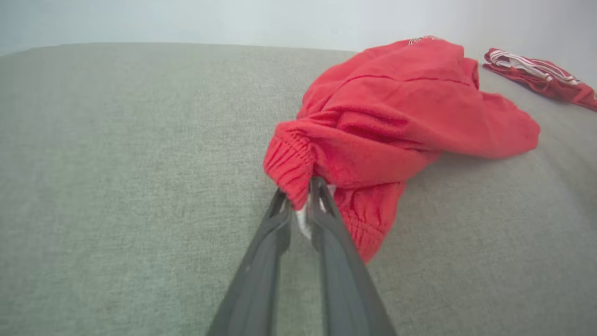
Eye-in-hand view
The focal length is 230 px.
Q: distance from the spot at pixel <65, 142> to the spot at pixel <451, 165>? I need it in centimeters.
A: About 32.0 cm, straight-line.
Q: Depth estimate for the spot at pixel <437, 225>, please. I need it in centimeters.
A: Around 16.2 cm.
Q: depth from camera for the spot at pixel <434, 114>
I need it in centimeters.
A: 14.8 cm.
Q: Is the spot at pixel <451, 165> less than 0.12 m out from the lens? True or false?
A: false
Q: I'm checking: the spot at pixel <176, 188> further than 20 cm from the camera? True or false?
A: false
